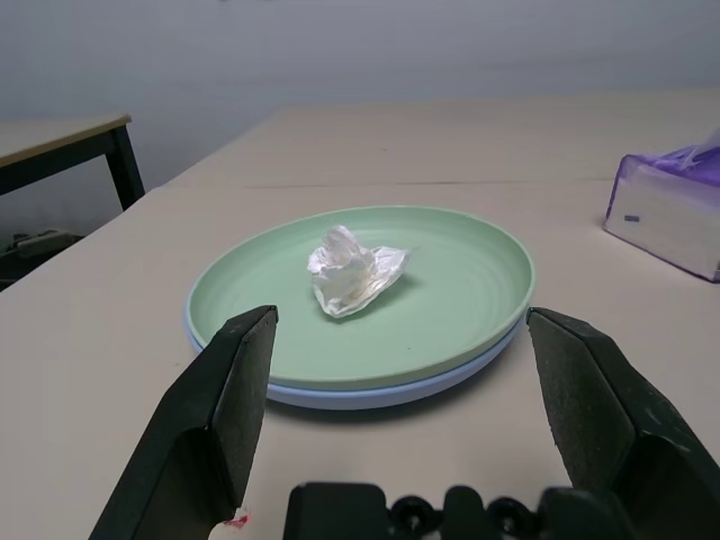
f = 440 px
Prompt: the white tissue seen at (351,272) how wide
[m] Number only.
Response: 0.045

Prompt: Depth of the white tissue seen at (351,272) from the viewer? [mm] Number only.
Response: 244

